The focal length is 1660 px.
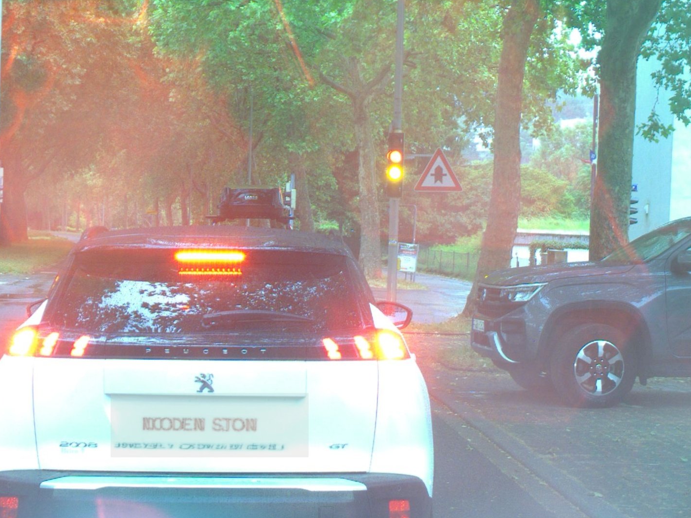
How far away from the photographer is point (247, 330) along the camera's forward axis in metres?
6.01

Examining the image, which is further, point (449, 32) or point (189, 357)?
point (449, 32)

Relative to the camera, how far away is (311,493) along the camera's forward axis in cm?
598

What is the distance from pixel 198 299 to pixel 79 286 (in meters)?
0.43

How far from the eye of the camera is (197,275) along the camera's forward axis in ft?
19.6

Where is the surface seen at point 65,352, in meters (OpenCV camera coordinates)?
(-1.01, 0.33, 5.95)

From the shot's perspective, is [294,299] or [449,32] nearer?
[294,299]

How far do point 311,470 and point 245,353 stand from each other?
48cm

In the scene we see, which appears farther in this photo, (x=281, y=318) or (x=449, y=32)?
(x=449, y=32)

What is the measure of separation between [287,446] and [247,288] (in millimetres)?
582

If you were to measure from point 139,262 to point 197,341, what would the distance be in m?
0.39

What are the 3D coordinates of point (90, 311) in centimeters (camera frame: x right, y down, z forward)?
(-92, 19, 597)

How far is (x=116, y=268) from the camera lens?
603 centimetres

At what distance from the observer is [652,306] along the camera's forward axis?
49.2 feet

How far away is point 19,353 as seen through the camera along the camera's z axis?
19.7ft

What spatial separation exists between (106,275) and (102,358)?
0.35 metres

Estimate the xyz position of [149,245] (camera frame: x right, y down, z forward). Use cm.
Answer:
(-71, -5, 600)

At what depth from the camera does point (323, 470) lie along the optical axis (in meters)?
5.97

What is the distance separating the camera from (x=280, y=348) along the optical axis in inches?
235

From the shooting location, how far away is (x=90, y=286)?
6102 millimetres

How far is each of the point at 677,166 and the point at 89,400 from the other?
4950 cm
